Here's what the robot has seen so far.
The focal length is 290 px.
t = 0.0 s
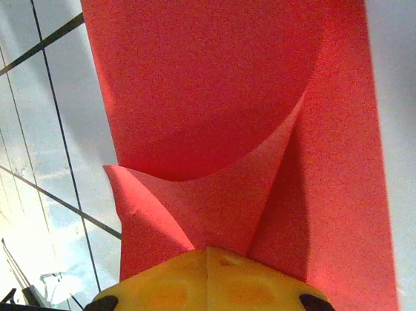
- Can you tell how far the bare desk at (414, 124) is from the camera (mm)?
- 47 millimeters
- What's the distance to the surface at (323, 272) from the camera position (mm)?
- 66 millimeters
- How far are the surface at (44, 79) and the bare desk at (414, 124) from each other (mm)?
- 179 millimeters
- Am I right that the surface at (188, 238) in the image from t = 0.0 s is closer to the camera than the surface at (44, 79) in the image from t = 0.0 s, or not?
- yes
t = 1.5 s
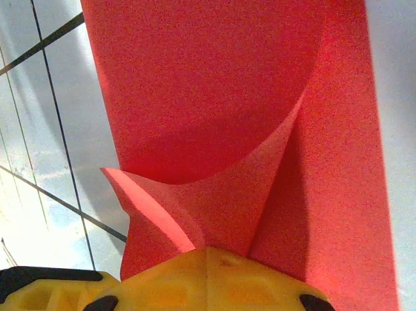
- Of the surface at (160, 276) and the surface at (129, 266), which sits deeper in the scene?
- the surface at (129, 266)
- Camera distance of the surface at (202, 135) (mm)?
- 84 millimeters
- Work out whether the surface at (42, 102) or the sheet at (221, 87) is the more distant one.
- the surface at (42, 102)
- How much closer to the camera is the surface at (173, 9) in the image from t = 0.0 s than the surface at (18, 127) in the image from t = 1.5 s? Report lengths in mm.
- 167 millimeters
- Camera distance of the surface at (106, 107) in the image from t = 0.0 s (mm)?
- 119 millimeters
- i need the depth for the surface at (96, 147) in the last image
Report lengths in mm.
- 138 millimeters
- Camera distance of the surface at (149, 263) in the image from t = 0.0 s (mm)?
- 122 millimeters
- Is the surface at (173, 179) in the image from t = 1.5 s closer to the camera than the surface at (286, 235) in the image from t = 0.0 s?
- no
